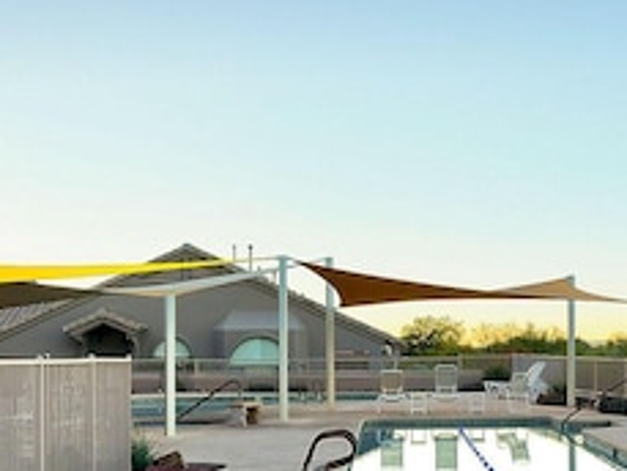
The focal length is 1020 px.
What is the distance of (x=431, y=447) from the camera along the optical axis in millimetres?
16311

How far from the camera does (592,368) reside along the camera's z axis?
22586 mm

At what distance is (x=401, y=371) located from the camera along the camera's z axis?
25.8 meters

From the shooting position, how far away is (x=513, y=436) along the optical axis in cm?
1761

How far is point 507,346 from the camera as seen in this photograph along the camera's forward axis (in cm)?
3425

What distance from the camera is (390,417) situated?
62.2 feet

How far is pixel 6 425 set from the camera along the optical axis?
25.1 feet

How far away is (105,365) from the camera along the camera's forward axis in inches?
393
